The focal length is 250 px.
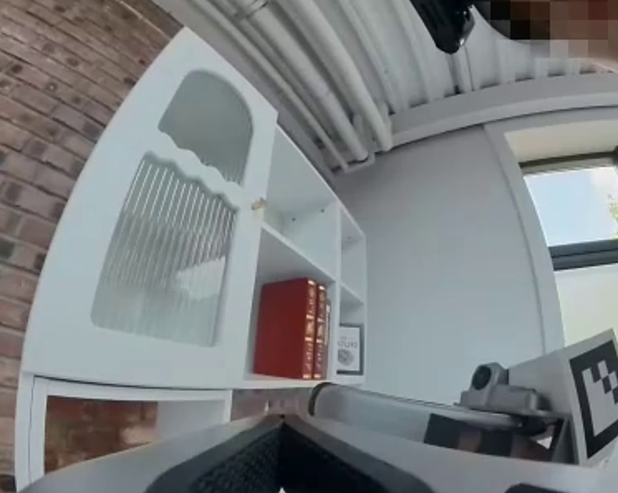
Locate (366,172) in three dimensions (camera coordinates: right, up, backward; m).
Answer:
(0.395, 0.504, -1.704)

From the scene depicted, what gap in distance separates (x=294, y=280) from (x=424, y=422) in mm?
609

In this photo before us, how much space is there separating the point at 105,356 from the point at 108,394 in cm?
5.3

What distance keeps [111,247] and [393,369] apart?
122.9cm

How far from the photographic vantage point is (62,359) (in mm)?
162

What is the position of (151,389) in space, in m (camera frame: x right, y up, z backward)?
(-0.200, -0.179, -0.247)

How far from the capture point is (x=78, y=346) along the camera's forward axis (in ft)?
0.592

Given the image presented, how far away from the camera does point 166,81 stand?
350 mm

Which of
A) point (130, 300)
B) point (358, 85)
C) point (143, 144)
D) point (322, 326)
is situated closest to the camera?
point (130, 300)

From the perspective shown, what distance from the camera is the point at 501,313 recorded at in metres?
0.982

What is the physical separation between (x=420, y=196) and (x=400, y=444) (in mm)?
1538

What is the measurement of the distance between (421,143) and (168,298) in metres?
1.760

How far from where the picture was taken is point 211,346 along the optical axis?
1.071 ft

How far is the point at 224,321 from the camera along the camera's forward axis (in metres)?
0.352

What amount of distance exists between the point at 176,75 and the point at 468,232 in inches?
53.33

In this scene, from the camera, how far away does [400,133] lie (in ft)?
5.150

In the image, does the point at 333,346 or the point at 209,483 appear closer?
the point at 209,483

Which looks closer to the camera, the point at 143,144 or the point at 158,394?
the point at 158,394

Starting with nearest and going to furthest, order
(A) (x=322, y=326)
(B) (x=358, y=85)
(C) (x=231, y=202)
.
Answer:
(C) (x=231, y=202) → (A) (x=322, y=326) → (B) (x=358, y=85)

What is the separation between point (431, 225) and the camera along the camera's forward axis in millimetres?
1326

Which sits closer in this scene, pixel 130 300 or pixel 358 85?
pixel 130 300

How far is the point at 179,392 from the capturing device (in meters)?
0.278

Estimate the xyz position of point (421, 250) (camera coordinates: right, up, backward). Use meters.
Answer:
(0.597, -0.011, -1.297)
